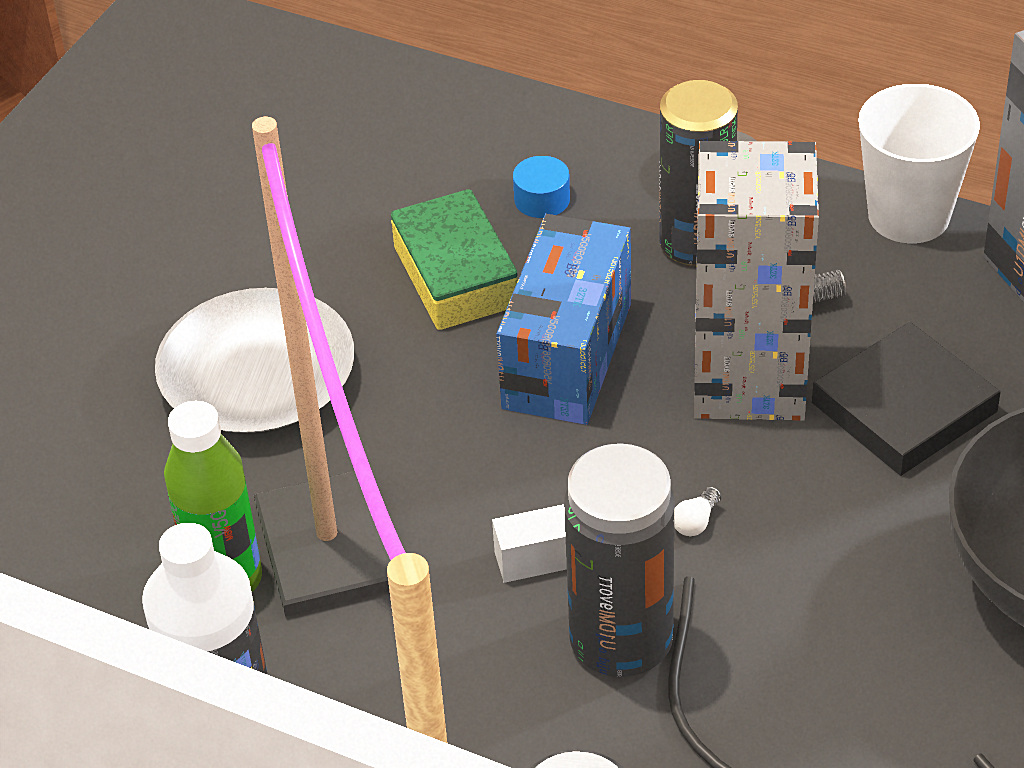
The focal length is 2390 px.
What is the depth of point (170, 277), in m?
1.73
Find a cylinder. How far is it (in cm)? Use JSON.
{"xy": [541, 186], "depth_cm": 173.9}
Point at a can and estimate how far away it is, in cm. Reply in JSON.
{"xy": [679, 158], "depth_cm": 163.7}
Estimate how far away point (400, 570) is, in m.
1.06
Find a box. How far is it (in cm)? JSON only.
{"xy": [565, 318], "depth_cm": 157.5}
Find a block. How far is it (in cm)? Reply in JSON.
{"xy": [530, 543], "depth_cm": 149.9}
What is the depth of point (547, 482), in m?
1.58
